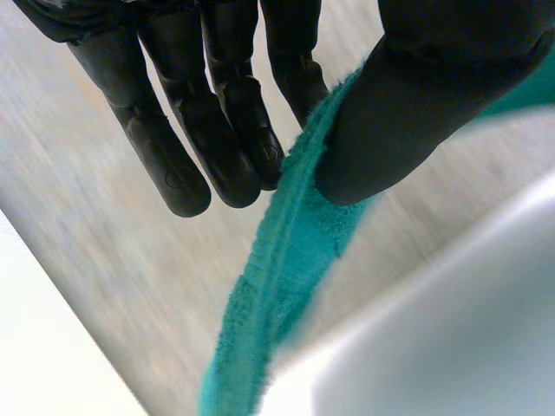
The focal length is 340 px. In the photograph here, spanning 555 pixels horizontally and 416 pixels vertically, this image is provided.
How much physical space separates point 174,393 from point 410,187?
480 millimetres

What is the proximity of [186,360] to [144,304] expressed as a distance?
0.537 ft

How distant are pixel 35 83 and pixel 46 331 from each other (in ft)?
1.248

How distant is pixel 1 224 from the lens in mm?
544

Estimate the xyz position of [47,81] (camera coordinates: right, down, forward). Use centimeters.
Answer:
(-36.3, -20.5, 53.0)

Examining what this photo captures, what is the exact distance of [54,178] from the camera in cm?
55.7

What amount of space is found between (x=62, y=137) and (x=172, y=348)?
1.283 feet

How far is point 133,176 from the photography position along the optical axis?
0.585 meters

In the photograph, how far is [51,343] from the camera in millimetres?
488

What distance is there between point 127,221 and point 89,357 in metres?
0.226

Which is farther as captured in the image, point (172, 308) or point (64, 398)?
point (172, 308)

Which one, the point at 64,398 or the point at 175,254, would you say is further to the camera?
the point at 175,254

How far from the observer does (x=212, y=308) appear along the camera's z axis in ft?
1.988

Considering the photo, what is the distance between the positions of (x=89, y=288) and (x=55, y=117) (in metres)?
0.295

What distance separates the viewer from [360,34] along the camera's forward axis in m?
0.636

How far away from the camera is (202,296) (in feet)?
2.134

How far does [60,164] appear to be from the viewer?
0.555m

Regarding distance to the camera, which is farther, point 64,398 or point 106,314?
point 106,314

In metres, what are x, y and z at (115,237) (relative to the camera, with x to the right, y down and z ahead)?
(-0.286, 0.046, 0.596)

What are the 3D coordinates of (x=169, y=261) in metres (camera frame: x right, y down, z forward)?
(-0.200, 0.093, 0.626)

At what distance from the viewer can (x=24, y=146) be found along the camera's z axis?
540 millimetres
